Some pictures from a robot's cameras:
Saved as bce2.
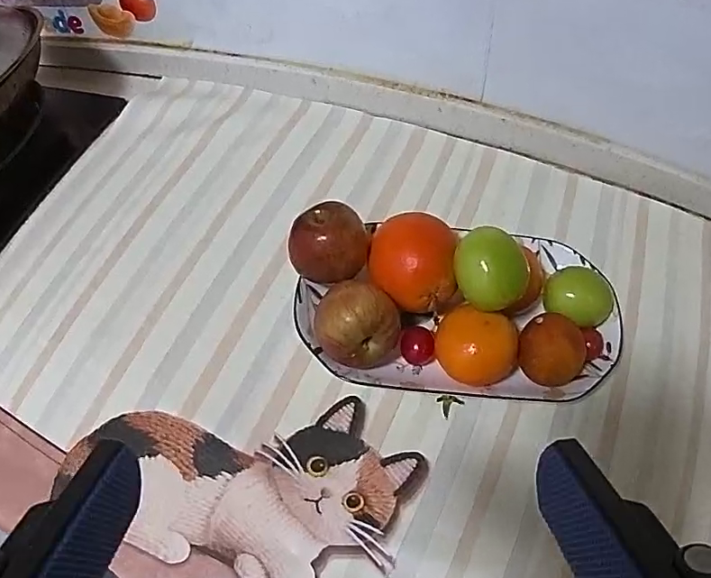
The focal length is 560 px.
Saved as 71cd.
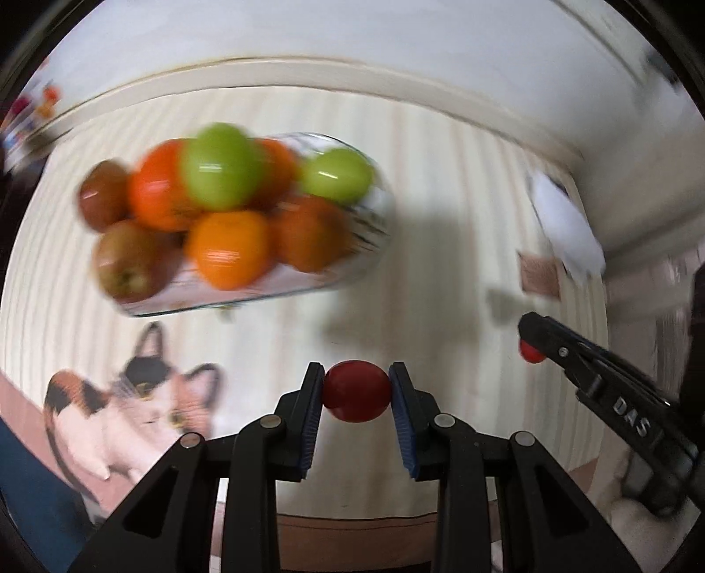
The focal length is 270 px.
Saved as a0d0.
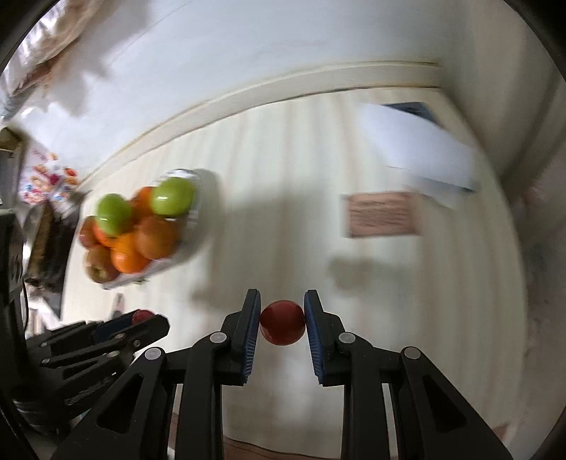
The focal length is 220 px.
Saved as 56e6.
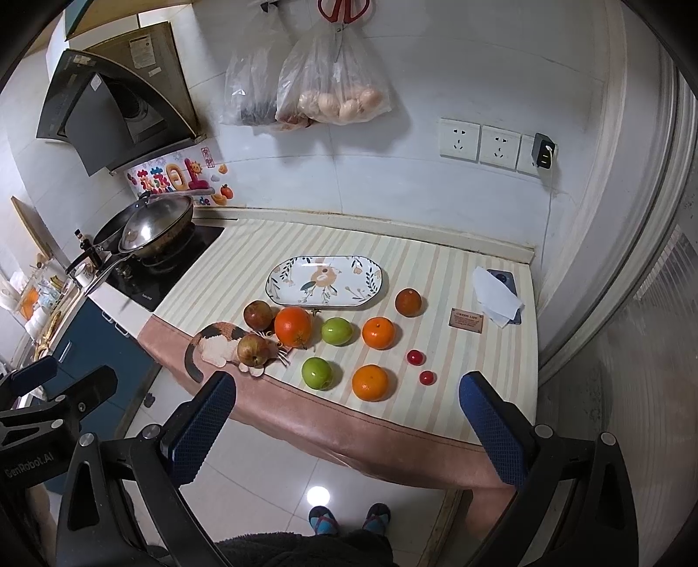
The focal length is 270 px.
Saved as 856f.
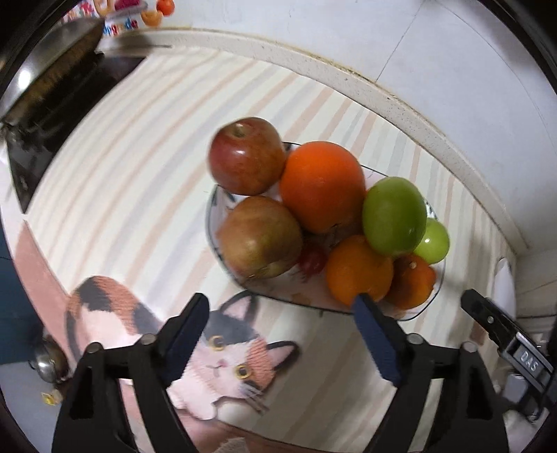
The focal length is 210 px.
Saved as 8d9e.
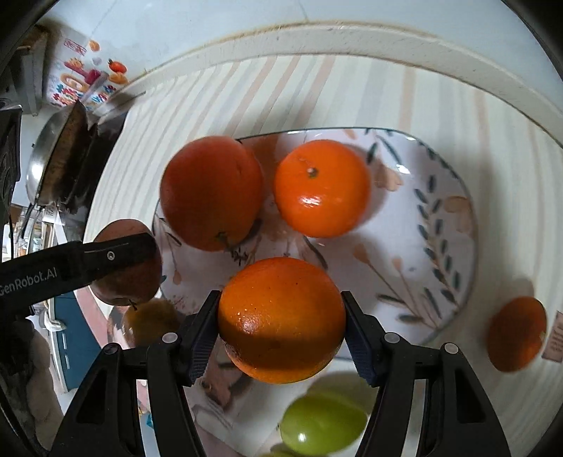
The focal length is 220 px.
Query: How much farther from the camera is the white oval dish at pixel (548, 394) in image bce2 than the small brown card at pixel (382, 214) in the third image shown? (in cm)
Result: 20.2 cm.
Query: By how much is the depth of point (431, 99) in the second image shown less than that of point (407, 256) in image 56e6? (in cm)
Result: 38.7 cm.
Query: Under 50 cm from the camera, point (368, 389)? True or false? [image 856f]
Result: True.
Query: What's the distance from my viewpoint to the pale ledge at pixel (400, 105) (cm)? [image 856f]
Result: 24.3 cm.
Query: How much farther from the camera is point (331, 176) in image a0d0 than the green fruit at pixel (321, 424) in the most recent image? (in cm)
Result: 13.4 cm.
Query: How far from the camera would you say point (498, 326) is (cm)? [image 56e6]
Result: 50.8 cm.
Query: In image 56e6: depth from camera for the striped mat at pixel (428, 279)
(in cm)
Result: 61.5 cm.
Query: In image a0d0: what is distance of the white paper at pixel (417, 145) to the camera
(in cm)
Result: 18.0 cm.
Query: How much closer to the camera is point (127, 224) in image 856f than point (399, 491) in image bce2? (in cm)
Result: 19.2 cm.
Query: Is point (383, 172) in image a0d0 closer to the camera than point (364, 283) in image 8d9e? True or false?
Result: False.
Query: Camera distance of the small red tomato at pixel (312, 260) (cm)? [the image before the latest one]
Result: 18.9 cm.
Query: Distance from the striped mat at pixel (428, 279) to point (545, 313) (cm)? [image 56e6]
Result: 32.5 cm.
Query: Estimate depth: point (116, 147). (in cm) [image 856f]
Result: 21.4 cm.
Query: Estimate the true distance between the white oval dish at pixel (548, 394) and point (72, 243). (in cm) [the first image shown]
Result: 47.8 cm.
